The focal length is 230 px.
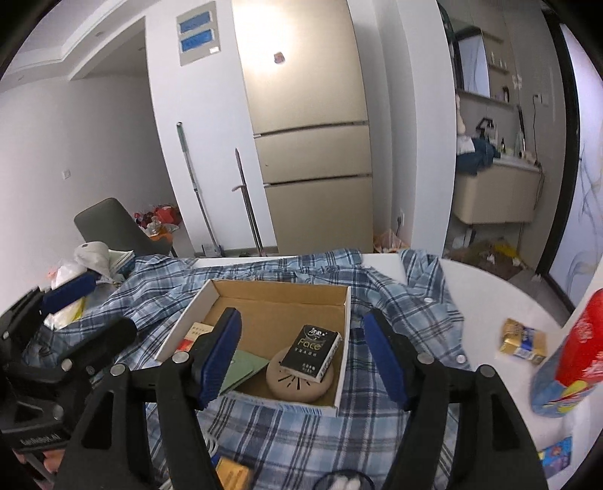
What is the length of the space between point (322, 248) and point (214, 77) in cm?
137.8

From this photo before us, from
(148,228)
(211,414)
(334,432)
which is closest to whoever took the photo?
(334,432)

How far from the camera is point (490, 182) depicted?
943 mm

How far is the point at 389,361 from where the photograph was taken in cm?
8.1

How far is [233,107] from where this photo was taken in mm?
1302

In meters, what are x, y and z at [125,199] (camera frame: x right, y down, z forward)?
(-2.246, -0.671, 2.299)

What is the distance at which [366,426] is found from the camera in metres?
0.19

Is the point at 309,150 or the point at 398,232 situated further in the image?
the point at 398,232

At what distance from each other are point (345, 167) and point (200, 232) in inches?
54.85

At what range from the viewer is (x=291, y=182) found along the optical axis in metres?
1.07

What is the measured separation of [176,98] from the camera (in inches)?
49.32

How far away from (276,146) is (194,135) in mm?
882

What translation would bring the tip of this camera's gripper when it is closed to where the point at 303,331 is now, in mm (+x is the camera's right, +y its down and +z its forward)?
(3, 61, 145)

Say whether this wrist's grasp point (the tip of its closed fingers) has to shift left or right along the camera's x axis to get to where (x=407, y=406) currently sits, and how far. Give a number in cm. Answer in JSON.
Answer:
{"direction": "right", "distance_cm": 3.5}

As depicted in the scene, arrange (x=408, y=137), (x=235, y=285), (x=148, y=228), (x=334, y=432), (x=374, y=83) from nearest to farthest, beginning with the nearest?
1. (x=334, y=432)
2. (x=235, y=285)
3. (x=408, y=137)
4. (x=374, y=83)
5. (x=148, y=228)

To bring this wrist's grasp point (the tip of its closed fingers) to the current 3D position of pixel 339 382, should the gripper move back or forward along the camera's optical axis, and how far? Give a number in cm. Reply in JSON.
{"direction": "forward", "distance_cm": 8.0}

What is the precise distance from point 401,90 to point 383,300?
1.24m

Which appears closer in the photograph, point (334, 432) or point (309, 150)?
point (334, 432)

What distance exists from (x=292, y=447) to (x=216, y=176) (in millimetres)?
1722

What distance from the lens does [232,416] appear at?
0.22m

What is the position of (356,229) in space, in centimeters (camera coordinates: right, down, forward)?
(28.7, -11.5, 116.5)

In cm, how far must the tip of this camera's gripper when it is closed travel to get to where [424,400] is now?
8.5

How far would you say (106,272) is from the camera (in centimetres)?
41.1

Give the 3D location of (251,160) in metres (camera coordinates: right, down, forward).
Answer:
(-0.340, -0.642, 1.507)

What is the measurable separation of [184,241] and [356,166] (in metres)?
2.07

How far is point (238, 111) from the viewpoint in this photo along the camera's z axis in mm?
1318

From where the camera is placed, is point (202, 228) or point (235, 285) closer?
point (235, 285)
